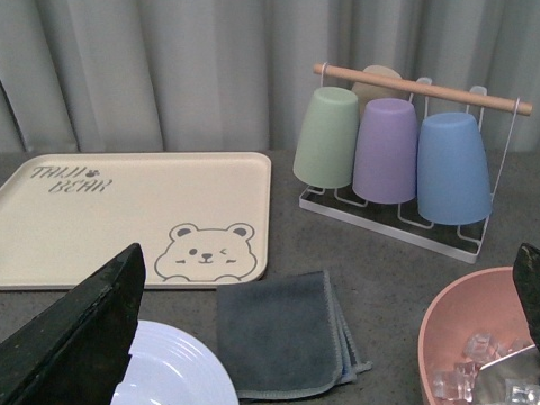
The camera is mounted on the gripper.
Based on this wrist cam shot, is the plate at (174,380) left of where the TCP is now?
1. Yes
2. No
1
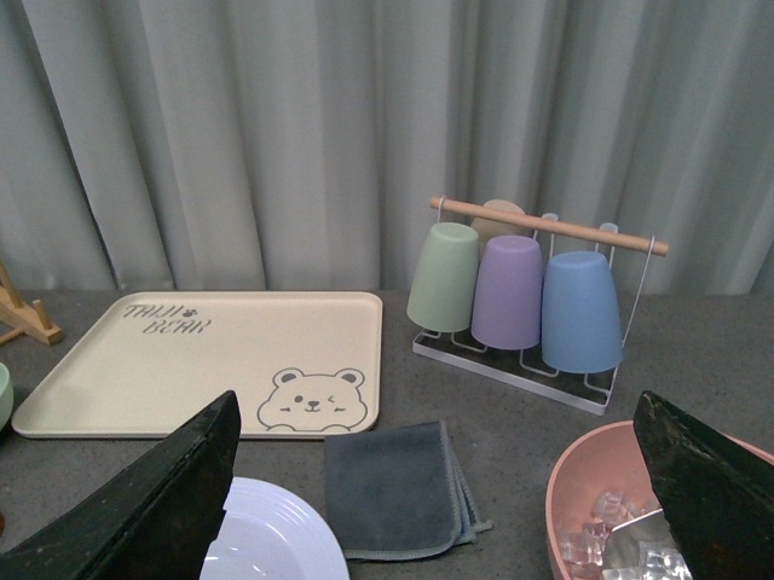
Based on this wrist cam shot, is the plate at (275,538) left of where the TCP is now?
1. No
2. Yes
2
